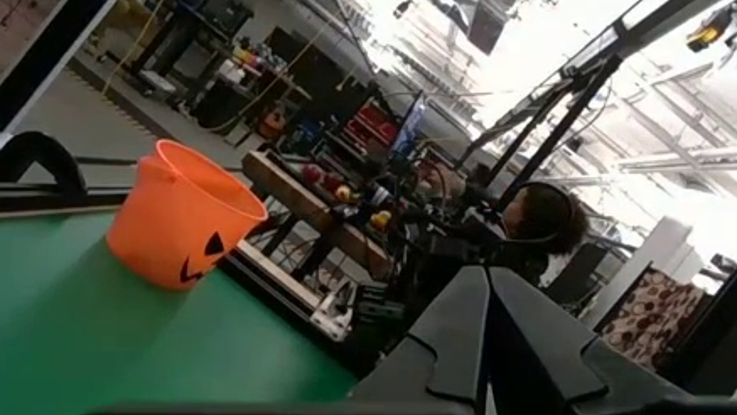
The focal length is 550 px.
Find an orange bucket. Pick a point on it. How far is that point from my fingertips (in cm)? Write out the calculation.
Where the fingertips would meet: pixel (492, 296), depth ≈ 11.0 cm
Orange bucket: pixel (189, 213), depth ≈ 55.3 cm
Ahead = object depth - fingertip depth = 55.3 - 11.0 = 44.3 cm
Right of the fingertips ≈ -26.6 cm
Down from the fingertips ≈ -0.6 cm
Straight-line distance = √(ahead² + right² + down²) = √(44.3² + (-26.6)² + (-0.6)²) = 51.7 cm
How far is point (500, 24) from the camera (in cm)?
505.0
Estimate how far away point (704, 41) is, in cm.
343.9
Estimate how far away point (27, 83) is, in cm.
263.8
